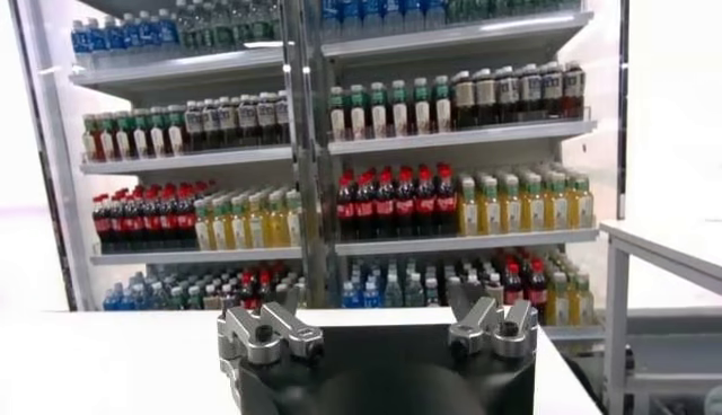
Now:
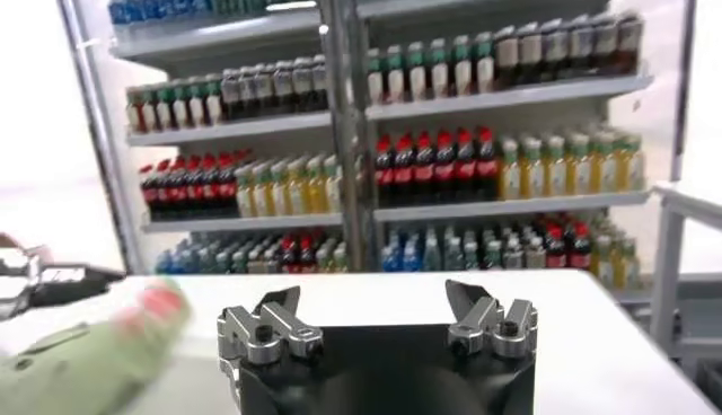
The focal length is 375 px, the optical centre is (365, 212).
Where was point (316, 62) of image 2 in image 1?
[280, 97]
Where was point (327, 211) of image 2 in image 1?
[288, 245]
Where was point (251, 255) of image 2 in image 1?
[208, 289]
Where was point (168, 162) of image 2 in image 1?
[125, 192]
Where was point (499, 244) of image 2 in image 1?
[459, 279]
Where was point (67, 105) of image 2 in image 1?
[22, 130]
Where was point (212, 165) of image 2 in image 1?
[171, 195]
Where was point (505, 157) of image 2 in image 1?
[464, 193]
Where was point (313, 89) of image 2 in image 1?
[276, 123]
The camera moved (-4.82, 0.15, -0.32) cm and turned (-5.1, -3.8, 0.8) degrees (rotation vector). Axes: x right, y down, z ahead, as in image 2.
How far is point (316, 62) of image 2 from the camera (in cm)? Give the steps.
In image 1: (280, 97)
Lens distortion: small
Corrected for the turn = (280, 97) rotated by (5.1, 3.8, -0.8) degrees = (302, 62)
Shift in x = 302 - 316 = -14 px
Pixels from centre = 302 - 365 = -63 px
Depth = (focal length * move right - pixels from centre * move ahead) / shift = (375 * (-4.82) - (-63) * (-0.32)) / (-14) = (-1807.5 - 20.16) / (-14) = -1827.66 / (-14) = 130.5 cm
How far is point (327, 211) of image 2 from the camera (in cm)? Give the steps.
In image 1: (288, 245)
Lens distortion: small
Corrected for the turn = (288, 245) rotated by (5.1, 3.8, -0.8) degrees = (314, 212)
Shift in x = 314 - 327 = -13 px
Pixels from centre = 314 - 365 = -51 px
Depth = (focal length * move right - pixels from centre * move ahead) / shift = (375 * (-4.82) - (-51) * (-0.32)) / (-13) = (-1807.5 - 16.32) / (-13) = -1823.82 / (-13) = 140.3 cm
